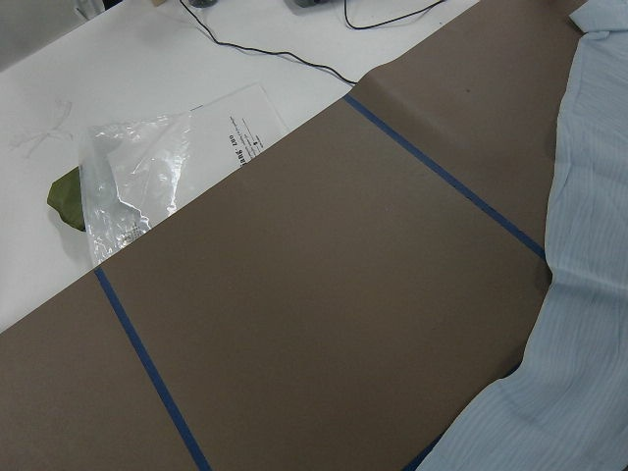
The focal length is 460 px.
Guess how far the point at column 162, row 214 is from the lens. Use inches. ~26.9 inches
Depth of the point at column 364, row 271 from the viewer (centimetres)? ~50.7 centimetres
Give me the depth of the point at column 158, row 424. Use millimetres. ~461 millimetres
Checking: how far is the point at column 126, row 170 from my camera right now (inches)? ~28.6 inches
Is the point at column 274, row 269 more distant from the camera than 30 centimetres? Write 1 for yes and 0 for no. 1
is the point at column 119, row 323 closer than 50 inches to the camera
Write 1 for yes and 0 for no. 1
